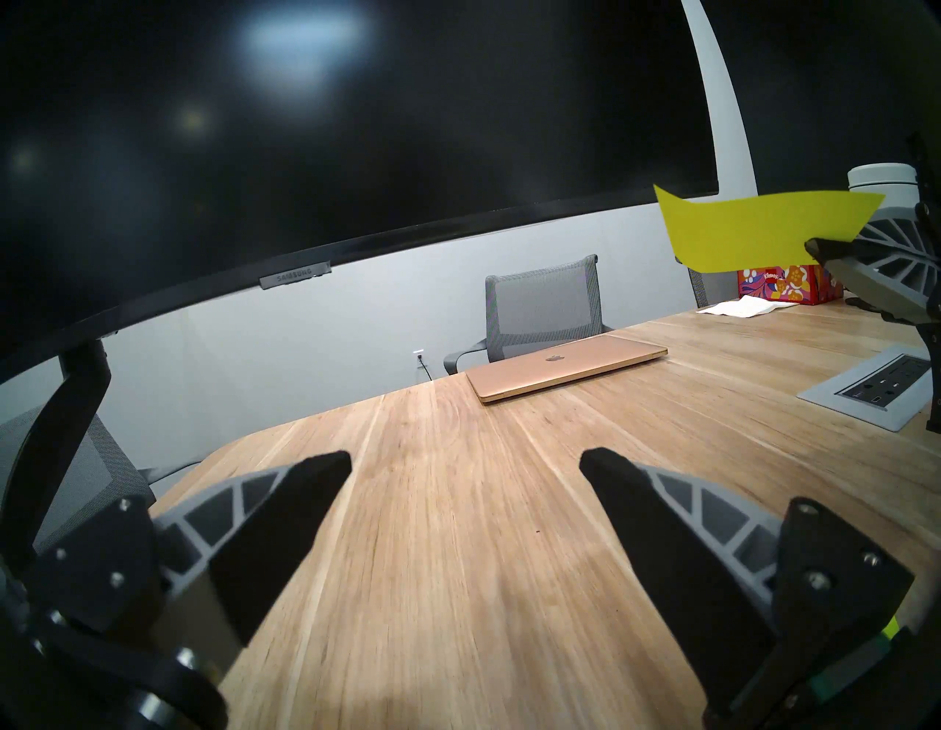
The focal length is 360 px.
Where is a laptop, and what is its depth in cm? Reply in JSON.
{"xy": [589, 361], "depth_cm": 56.9}
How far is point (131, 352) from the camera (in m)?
1.835
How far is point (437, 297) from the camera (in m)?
2.469
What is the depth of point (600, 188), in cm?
28.8
